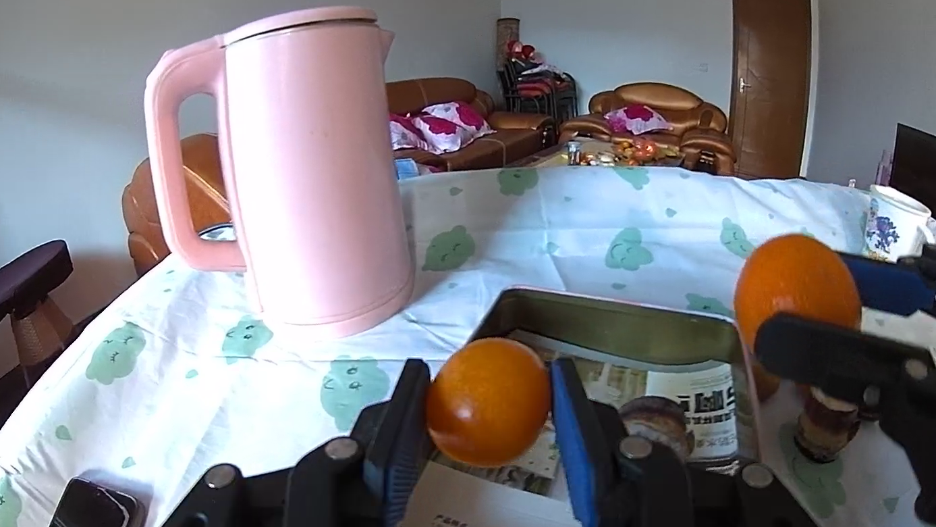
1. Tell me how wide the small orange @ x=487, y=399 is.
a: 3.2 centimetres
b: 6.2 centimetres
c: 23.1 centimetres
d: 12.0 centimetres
a: 3.2 centimetres
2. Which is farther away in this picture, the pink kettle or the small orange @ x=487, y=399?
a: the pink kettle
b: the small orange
a: the pink kettle
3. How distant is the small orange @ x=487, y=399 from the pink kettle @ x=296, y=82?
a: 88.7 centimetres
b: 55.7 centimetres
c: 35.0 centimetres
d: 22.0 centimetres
d: 22.0 centimetres
